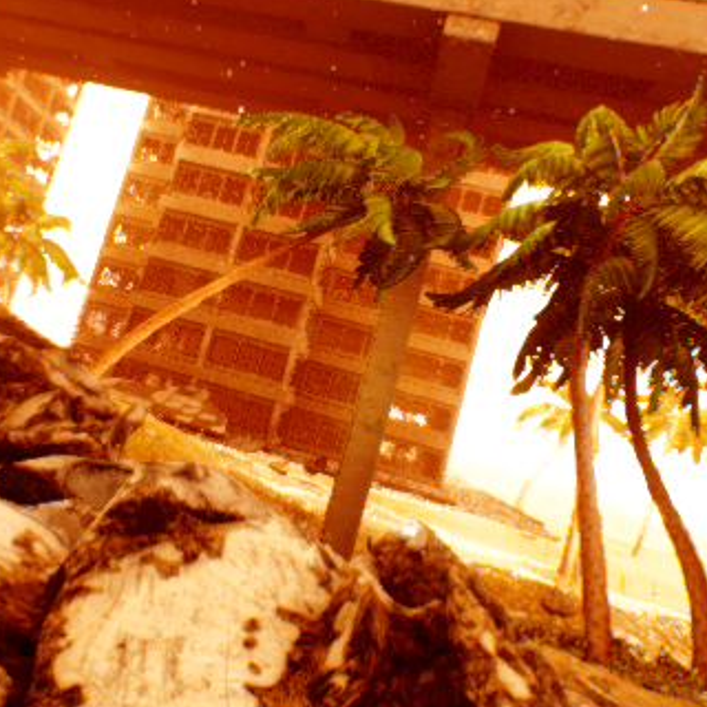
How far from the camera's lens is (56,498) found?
24.8 ft

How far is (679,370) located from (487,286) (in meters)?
5.10

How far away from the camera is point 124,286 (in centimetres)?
4945

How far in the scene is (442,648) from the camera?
4.10 metres

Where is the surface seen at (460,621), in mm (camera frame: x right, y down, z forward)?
(534, 1415, 4009)

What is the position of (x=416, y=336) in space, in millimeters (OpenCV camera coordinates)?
(3909, -1273, 48811)

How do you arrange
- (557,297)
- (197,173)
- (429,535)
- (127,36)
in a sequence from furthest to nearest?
1. (197,173)
2. (127,36)
3. (557,297)
4. (429,535)

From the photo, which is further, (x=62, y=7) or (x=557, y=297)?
(x=62, y=7)

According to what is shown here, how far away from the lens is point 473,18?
2234cm

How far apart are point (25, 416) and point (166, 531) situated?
5.74 metres

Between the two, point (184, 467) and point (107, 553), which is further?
point (184, 467)

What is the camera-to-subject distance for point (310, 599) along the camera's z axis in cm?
437

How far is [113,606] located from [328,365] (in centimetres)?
3964

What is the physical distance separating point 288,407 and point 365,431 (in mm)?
17789

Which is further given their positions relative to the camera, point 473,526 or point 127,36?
point 473,526

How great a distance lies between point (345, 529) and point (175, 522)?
20139 mm

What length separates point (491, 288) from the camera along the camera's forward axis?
17964 millimetres

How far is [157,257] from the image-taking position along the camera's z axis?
39.3 meters

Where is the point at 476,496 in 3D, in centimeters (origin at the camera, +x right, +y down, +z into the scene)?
(809, 971, 5183)

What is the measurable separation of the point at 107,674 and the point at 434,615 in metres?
1.86

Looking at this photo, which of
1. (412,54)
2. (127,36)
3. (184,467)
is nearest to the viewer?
(184,467)

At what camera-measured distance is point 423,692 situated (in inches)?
156

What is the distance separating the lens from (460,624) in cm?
400
